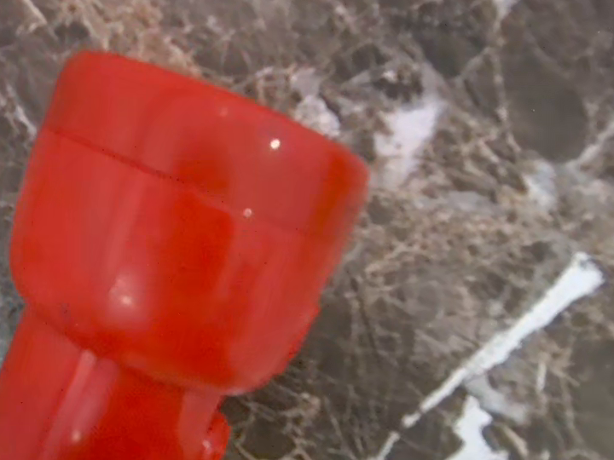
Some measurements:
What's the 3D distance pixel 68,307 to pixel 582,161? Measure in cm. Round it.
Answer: 9 centimetres.
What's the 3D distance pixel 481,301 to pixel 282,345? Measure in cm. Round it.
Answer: 5 centimetres.
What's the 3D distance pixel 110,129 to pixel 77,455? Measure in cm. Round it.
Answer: 4 centimetres.
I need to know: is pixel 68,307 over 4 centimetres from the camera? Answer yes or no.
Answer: Yes.
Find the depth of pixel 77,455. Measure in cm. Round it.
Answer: 7 centimetres.
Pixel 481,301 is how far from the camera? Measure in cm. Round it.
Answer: 12 centimetres.
